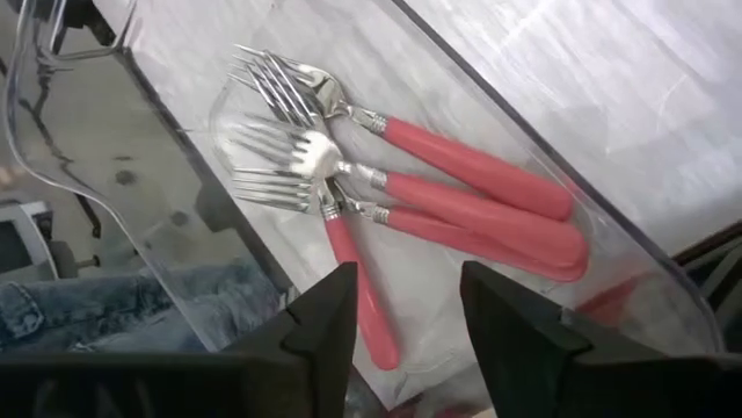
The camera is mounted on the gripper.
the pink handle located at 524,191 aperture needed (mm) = 17
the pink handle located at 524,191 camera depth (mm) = 180
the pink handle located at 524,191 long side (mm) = 103
